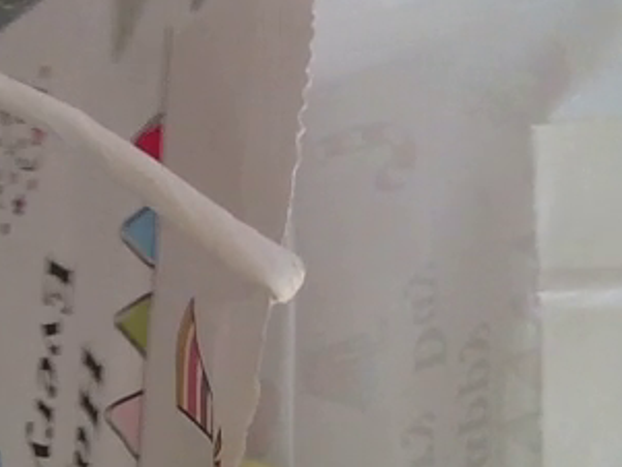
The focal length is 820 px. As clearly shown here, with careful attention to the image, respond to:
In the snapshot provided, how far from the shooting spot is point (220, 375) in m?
0.086

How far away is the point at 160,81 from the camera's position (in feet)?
0.360

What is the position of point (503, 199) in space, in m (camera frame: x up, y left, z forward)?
(0.009, -0.048, 0.214)

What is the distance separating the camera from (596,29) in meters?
0.185

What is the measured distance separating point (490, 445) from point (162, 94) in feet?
0.454

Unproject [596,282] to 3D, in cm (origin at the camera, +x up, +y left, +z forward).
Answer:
(-1.1, -6.6, 20.0)

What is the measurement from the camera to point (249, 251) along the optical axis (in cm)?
8.2

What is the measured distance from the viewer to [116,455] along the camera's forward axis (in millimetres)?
112

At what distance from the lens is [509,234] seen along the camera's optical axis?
0.213m

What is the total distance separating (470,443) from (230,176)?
142 millimetres

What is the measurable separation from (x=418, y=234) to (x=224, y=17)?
0.137m

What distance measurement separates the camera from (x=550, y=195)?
207 millimetres

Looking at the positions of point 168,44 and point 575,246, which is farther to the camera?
point 575,246

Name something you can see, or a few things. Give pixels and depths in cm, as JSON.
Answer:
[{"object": "printed paper wall", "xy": [437, 166], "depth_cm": 22.0}]

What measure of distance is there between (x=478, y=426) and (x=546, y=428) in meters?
0.017

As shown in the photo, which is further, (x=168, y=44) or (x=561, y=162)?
(x=561, y=162)

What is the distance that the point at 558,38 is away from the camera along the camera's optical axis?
0.188 metres
